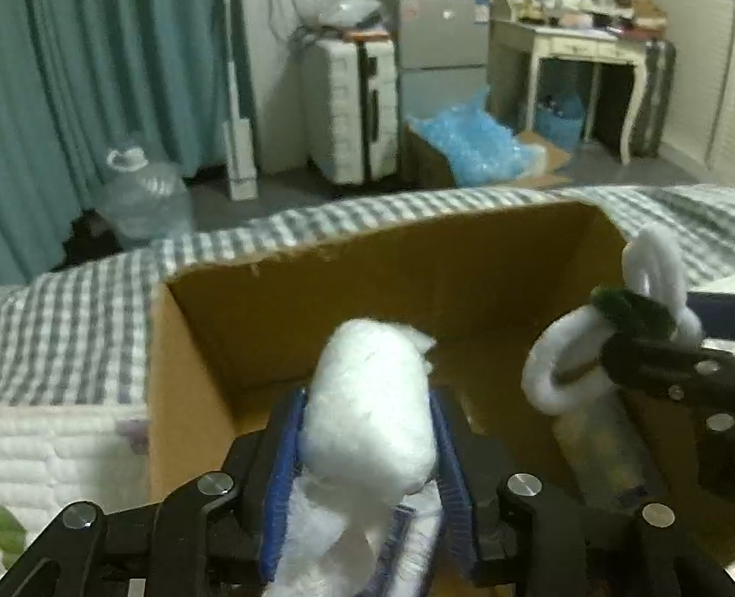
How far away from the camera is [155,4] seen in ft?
4.69

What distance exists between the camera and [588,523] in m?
0.07

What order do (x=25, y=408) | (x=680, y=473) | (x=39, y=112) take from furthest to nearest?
(x=39, y=112) → (x=25, y=408) → (x=680, y=473)

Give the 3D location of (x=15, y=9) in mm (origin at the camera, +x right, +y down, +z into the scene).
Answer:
(-1334, -1080, 1070)

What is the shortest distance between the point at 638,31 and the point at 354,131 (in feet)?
4.96

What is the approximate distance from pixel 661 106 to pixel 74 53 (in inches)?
112.81

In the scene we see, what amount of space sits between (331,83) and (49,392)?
1.48 meters

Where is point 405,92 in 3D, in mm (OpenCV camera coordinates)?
(148, -780, 1603)

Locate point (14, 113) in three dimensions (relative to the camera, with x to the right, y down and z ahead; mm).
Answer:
(-1255, -647, 1162)

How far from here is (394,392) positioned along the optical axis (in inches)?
4.15

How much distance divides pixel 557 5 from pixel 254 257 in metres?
2.23

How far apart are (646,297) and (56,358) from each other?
0.38 metres

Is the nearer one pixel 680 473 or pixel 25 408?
pixel 680 473

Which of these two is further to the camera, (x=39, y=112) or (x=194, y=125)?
(x=194, y=125)

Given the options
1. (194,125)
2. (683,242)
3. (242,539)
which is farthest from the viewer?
(194,125)

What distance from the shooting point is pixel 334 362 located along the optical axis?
0.370ft

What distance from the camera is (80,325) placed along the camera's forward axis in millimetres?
325

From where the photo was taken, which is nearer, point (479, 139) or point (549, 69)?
point (479, 139)

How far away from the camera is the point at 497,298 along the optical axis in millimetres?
259

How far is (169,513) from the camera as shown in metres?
0.07

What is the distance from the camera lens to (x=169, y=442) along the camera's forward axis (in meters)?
0.14

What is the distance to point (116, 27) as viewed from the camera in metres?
1.43

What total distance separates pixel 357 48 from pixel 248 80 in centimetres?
58.7
